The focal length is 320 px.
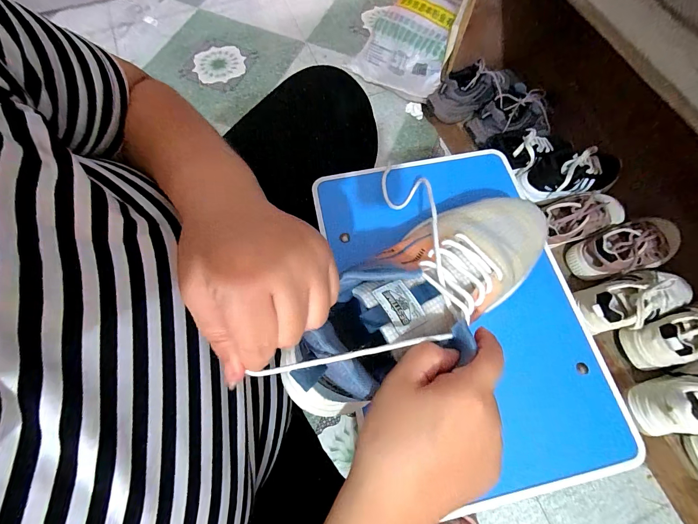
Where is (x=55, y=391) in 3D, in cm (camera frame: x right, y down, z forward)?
(-14.0, 6.2, 15.3)

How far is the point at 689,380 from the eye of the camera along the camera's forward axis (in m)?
0.553

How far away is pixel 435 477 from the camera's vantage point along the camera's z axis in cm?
16.7

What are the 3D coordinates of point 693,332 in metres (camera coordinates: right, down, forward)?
(0.623, 0.128, 0.576)

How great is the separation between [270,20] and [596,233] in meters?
1.202

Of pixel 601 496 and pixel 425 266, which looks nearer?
pixel 425 266

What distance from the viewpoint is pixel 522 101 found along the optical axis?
748 mm

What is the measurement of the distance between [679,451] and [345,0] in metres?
1.505

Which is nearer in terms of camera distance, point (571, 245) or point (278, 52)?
point (571, 245)

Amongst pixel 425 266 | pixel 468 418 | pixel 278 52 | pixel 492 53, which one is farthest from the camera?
pixel 278 52

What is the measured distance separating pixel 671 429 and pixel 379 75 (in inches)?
40.71

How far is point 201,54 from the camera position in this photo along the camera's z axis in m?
1.050

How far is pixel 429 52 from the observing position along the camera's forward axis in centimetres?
82.0

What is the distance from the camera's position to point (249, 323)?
0.152m

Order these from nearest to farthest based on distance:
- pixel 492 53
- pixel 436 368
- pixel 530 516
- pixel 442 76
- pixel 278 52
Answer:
pixel 436 368, pixel 530 516, pixel 492 53, pixel 442 76, pixel 278 52

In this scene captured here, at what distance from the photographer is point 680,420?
516 millimetres

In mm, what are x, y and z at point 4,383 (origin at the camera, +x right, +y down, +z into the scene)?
(-150, 53, 138)

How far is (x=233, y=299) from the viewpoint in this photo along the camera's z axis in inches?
5.90

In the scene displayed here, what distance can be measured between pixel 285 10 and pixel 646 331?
1378mm

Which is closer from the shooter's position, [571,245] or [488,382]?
[488,382]

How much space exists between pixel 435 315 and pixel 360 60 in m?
0.981

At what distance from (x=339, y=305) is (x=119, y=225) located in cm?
16.4

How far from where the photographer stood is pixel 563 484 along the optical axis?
26.6 centimetres
